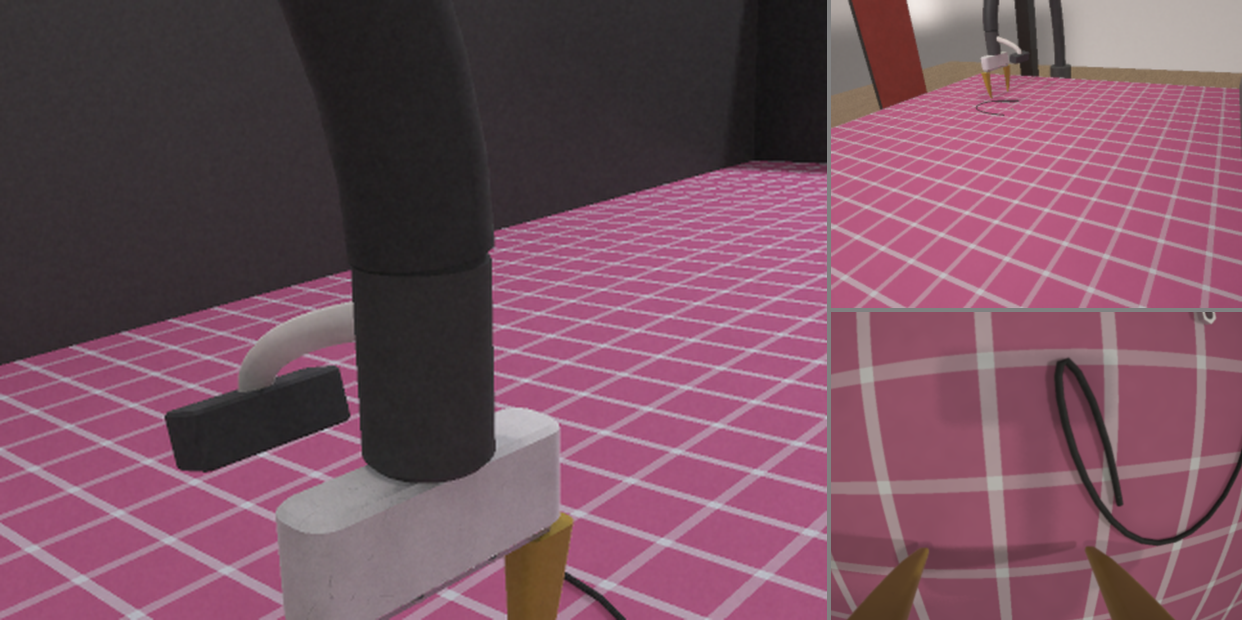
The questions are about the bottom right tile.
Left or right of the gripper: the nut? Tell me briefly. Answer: Right, judging by the image.
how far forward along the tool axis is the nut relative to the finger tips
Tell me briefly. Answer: 0.7 cm.
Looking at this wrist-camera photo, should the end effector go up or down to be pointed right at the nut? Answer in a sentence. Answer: It's up.
